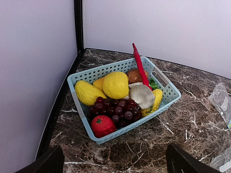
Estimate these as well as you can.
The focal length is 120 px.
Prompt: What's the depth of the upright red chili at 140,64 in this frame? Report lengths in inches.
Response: Somewhere near 15.7 inches.

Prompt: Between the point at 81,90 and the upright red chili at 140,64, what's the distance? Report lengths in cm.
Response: About 20.5 centimeters, straight-line.

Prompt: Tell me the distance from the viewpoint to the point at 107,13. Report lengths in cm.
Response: Looks like 47.6 centimeters.

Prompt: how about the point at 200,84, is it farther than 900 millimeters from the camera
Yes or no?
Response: no

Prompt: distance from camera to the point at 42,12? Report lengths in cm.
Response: 24.8 centimeters.

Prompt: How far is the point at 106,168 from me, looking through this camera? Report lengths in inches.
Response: I'd say 10.6 inches.

